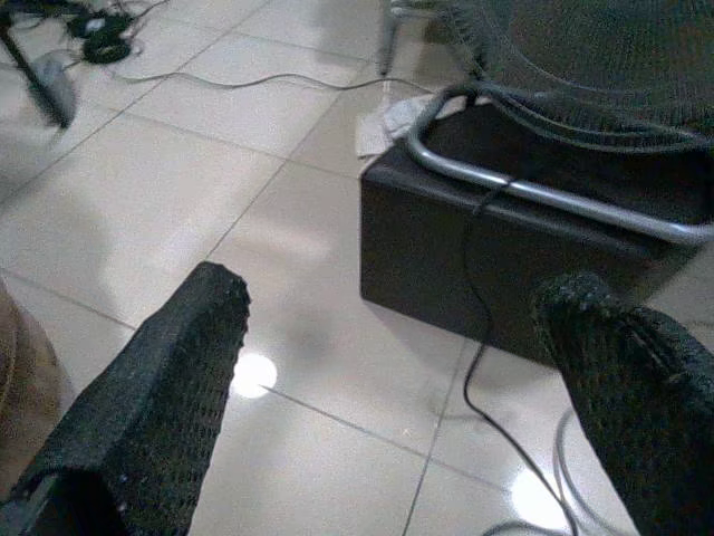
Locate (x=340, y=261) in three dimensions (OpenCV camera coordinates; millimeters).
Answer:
(-35, -10, 978)

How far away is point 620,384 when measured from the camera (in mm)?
76

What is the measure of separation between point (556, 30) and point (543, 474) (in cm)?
62.5

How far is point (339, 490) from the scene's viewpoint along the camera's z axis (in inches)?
27.84

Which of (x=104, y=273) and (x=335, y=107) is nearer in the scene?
(x=104, y=273)

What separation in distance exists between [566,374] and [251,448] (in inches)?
29.17

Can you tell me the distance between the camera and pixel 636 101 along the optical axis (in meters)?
0.493

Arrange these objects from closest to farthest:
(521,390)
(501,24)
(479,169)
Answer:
(501,24), (479,169), (521,390)

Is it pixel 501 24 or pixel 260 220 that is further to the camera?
pixel 260 220

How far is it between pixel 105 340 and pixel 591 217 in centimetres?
85.7

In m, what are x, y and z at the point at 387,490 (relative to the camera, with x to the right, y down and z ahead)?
(0.047, 0.347, 0.706)

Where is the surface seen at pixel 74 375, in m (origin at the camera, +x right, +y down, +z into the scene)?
(-0.514, 0.197, 0.827)

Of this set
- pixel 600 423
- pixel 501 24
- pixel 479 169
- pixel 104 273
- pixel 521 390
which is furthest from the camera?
pixel 104 273

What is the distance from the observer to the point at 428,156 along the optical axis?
0.629 metres

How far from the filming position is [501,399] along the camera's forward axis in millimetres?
790

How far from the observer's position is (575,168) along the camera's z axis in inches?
24.18

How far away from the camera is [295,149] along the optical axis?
1.216 meters

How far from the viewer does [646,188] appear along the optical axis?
23.03 inches

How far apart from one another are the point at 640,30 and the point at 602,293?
0.483 m

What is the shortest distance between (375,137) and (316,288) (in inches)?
19.53

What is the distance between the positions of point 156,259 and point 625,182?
88.5 centimetres

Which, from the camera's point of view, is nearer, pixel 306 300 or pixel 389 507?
pixel 389 507

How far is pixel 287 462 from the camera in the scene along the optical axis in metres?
0.733
